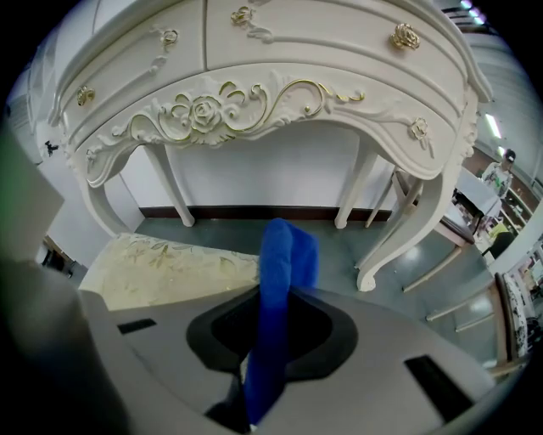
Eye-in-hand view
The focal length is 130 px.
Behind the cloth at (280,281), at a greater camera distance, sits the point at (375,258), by 0.268 m.
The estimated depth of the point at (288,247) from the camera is 0.112 m.
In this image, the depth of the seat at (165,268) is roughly 0.114 m.
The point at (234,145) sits 0.504 m from the camera.
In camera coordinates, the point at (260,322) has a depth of 0.086 m.
